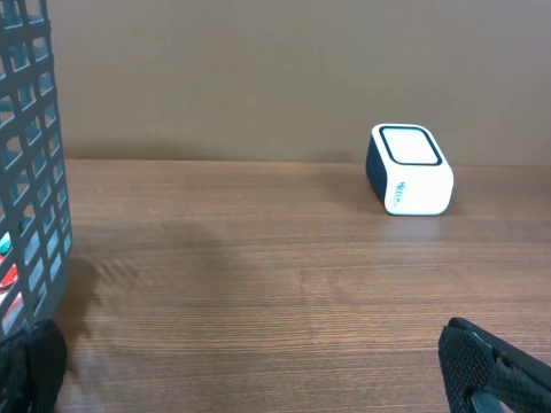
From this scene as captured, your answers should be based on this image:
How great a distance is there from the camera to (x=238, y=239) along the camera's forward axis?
1.427 ft

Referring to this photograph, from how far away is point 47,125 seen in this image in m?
0.259

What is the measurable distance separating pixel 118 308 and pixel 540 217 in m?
0.549

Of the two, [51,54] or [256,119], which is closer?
[51,54]

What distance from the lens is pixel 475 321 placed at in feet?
1.138

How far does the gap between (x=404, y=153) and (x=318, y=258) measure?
0.663 ft

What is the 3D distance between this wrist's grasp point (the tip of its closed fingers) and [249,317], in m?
0.246

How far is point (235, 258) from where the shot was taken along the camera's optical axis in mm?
403

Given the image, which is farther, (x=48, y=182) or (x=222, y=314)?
(x=222, y=314)

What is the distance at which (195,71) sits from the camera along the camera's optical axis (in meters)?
0.553

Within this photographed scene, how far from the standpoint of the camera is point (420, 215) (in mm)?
508

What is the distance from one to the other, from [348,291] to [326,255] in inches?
2.31

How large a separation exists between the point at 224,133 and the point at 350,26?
24.7cm

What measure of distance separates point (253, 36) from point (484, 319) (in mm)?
456

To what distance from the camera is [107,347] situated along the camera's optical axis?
0.291 meters

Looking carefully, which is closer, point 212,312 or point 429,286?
point 212,312

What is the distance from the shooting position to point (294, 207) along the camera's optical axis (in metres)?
0.508

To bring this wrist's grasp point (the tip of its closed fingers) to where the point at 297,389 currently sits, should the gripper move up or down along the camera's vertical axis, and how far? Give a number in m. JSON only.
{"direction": "down", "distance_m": 0.101}

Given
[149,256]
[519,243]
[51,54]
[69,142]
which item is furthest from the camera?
[69,142]

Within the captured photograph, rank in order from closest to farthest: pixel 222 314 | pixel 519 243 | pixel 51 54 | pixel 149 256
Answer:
pixel 51 54
pixel 222 314
pixel 149 256
pixel 519 243

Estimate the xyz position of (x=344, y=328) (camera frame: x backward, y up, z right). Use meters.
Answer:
(-0.328, -0.107, 0.060)

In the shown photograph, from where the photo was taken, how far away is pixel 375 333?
0.325m

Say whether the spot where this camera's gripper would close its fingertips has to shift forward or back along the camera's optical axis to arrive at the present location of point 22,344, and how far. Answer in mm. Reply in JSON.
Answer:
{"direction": "back", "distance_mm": 19}

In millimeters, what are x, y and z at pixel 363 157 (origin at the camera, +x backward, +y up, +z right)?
(-654, 85, 151)

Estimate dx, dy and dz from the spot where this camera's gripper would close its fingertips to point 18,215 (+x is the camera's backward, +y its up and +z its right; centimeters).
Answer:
(-12.3, 2.9, -15.0)

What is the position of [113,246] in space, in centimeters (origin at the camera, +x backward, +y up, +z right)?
(-40.5, -4.4, -18.1)

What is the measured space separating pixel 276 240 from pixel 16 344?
1.207 feet
